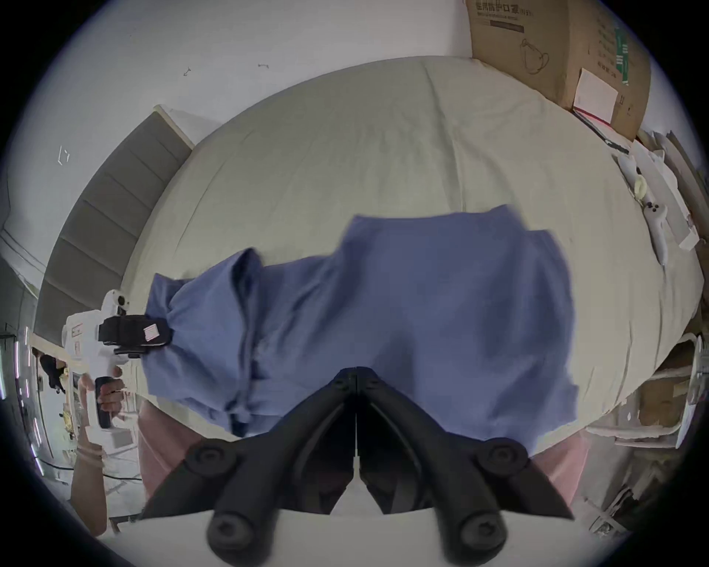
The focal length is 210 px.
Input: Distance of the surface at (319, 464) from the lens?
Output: 0.053 m
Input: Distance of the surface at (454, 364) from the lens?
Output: 0.133 m
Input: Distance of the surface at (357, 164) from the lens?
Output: 0.242 m
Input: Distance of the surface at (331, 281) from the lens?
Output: 0.183 m
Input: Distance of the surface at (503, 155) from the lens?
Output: 0.191 m
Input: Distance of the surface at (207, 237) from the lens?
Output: 0.281 m
